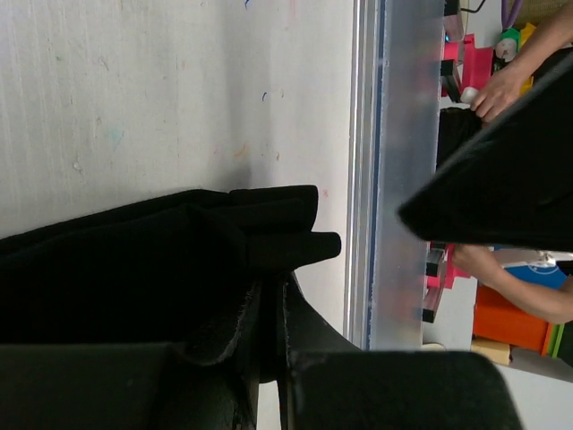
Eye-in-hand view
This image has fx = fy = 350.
What's nearer the camera in this picture, the spot at pixel x=429, y=343 or the spot at pixel x=91, y=90?
A) the spot at pixel x=91, y=90
B) the spot at pixel x=429, y=343
-> A) the spot at pixel x=91, y=90
Tell me the distance between the spot at pixel x=429, y=343 and the black cloth near x=161, y=260.
A) 227.3 centimetres
B) 348.2 centimetres
-> A) 227.3 centimetres
What is the depth value of the black cloth near x=161, y=260?
A) 30.1 centimetres
B) 50.1 centimetres
C) 18.1 centimetres
D) 10.9 centimetres
-> D) 10.9 centimetres
Work out how far the spot at pixel x=539, y=159 is from the camera's viewpoint.
A) 4.3 centimetres
B) 28.8 centimetres
C) 15.3 centimetres
D) 8.1 centimetres
-> D) 8.1 centimetres
